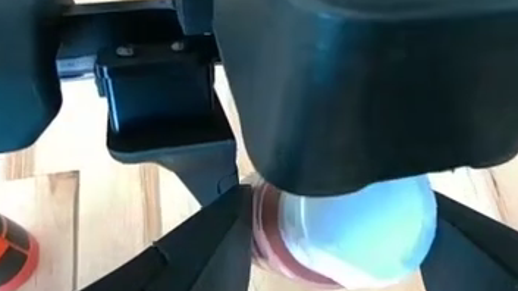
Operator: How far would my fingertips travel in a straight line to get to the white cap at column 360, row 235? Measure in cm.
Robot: roughly 2.5 centimeters
